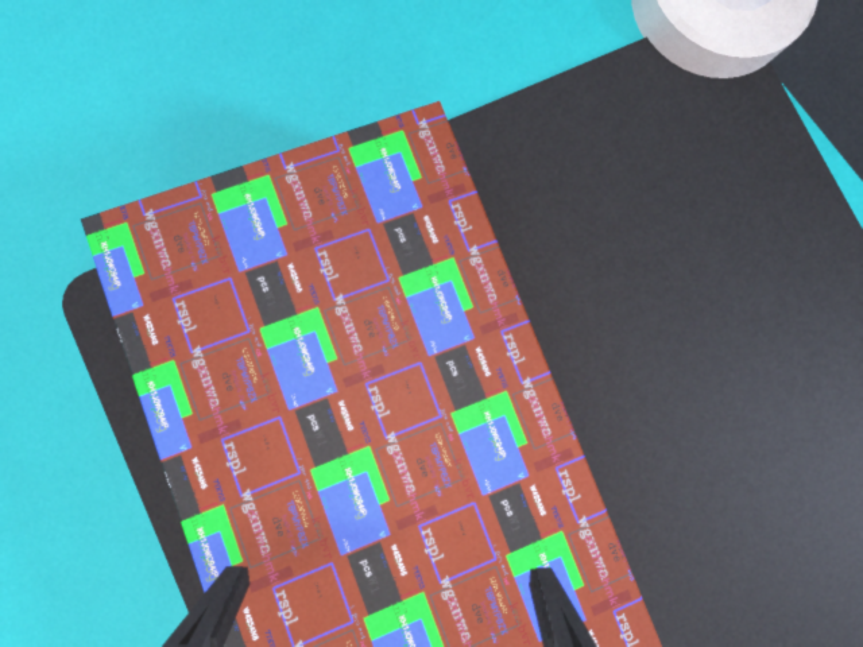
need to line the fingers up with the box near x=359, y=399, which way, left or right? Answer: left
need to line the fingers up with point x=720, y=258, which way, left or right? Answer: right
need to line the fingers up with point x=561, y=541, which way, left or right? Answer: right
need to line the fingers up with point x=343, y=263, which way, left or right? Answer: left
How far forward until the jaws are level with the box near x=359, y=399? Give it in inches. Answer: 1.6 in
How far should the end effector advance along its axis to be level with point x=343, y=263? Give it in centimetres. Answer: 5.9 cm
